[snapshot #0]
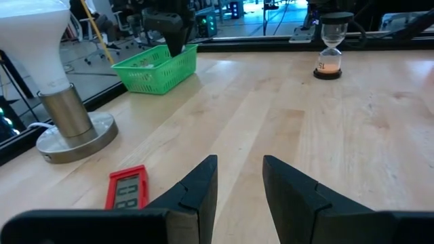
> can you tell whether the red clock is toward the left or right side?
left
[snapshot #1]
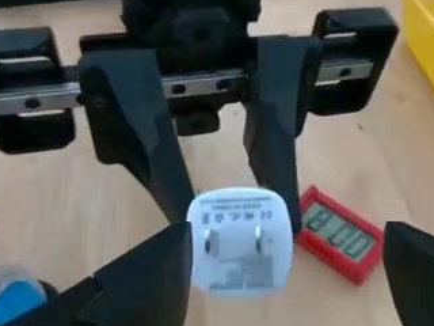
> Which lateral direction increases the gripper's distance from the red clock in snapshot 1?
left
